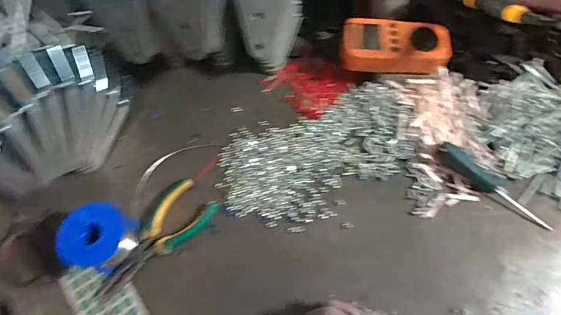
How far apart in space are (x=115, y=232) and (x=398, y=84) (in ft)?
1.285

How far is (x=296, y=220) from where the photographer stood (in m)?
0.430

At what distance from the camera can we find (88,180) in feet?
1.500

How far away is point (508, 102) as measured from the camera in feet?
1.544

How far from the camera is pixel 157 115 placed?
49.6cm

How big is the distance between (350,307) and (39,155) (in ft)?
1.111

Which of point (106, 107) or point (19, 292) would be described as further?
point (106, 107)

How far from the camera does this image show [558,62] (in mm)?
510

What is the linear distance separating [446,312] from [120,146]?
44.3 centimetres

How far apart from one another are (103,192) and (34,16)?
0.216 metres

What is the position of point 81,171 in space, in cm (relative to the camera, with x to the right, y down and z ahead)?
(-25.0, 1.8, 45.2)

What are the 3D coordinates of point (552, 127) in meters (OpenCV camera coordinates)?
(0.348, -0.039, 0.460)

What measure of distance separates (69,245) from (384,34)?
437mm

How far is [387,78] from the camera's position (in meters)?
0.499

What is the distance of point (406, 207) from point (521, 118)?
19.5cm

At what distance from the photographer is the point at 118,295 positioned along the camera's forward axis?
39.8cm

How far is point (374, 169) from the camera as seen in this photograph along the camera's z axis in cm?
45.8

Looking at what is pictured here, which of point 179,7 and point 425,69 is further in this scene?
point 425,69

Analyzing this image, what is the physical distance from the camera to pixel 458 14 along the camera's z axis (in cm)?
49.9

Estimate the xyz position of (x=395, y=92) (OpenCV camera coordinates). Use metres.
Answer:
(0.158, -0.090, 0.493)
